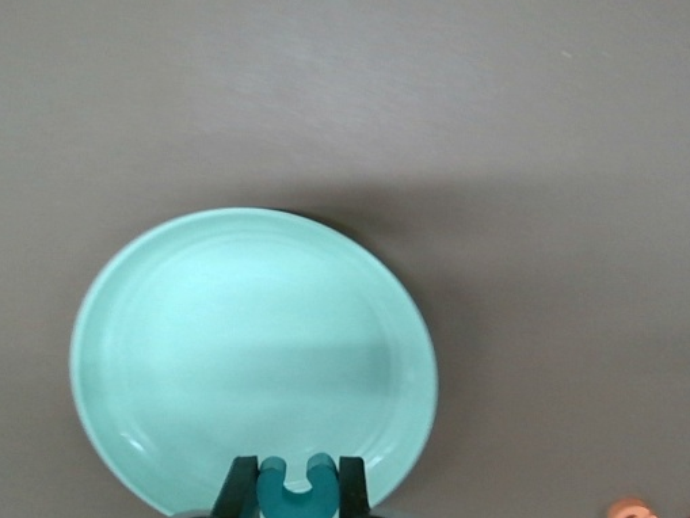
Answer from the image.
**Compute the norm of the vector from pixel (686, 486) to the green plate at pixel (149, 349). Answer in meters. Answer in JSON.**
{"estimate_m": 0.334}

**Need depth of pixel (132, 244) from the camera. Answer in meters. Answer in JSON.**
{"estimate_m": 0.261}

